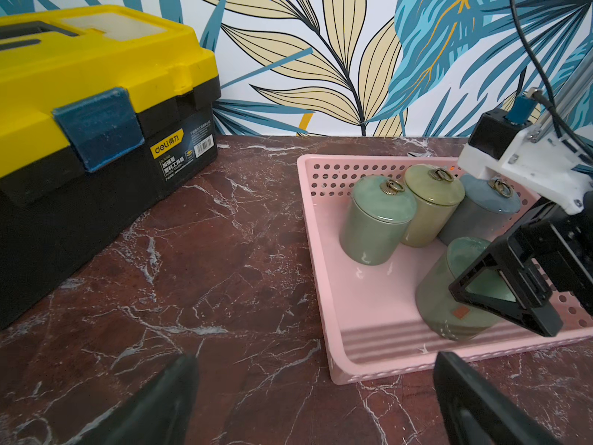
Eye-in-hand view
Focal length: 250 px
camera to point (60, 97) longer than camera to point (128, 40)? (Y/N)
N
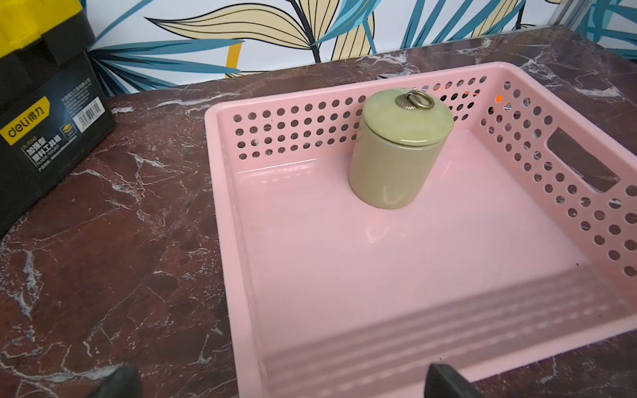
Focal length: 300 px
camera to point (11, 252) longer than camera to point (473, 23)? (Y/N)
N
